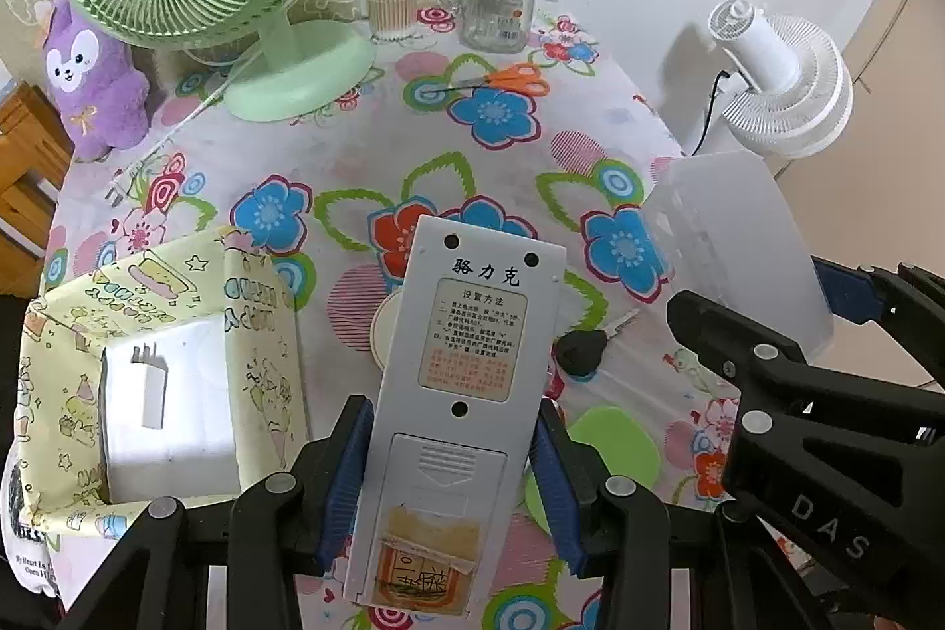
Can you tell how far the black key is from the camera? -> about 26.3 centimetres
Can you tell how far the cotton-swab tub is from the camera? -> about 36.0 centimetres
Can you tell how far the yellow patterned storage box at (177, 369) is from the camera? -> about 25.4 centimetres
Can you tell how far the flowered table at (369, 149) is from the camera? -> about 33.5 centimetres
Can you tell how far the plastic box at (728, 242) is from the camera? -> about 10.6 centimetres
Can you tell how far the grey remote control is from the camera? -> about 10.7 centimetres
